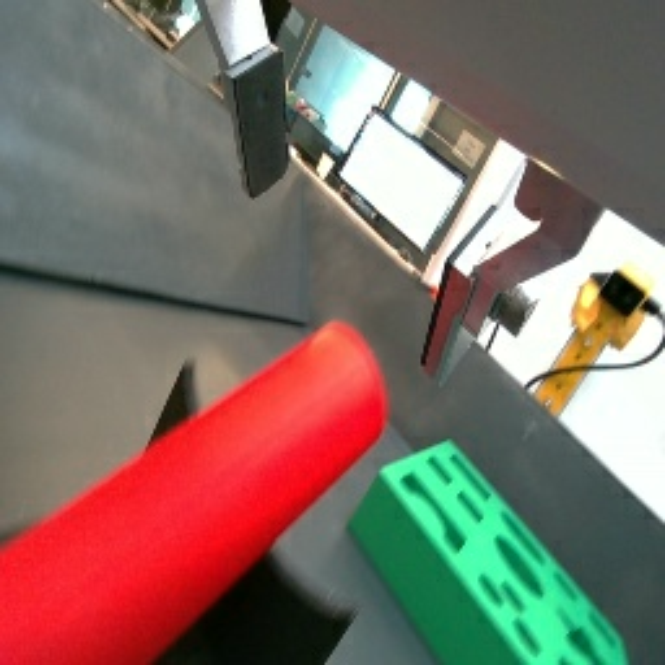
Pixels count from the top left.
Could you estimate how far the spot at (162,123) is from the camera? Give it in centimeters. Return JSON.
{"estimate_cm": 42.9}
Measure how far the spot at (175,185) and the spot at (162,123) are from each other. Give it in centimeters. Return JSON.
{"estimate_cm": 5.0}
How far into the scene is the spot at (115,458), counting from the camera? Give it in centimeters. Return JSON.
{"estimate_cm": 24.0}
Could you estimate how far the spot at (266,411) is from the camera? Give it in centimeters. Return JSON.
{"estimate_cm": 15.8}
Tell me how far into the scene the spot at (648,585) sits, measured from the camera. Give it in centimeters. Return JSON.
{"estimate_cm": 45.9}
closest to cam between the spot at (175,185) and the spot at (313,596)? Return JSON.
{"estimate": "spot at (313,596)"}
